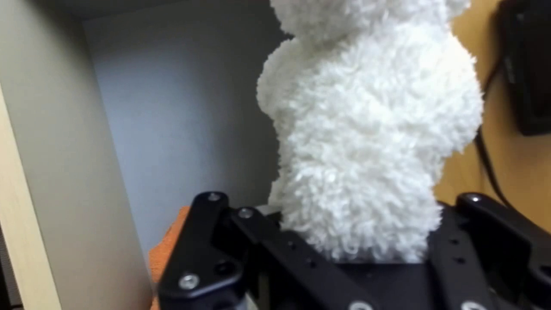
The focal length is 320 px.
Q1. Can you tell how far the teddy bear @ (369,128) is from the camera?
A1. 10.2 cm

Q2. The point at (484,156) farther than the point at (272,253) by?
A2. 14.0 cm

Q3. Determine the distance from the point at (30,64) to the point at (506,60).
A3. 41.3 cm

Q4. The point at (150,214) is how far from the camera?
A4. 44.8 cm

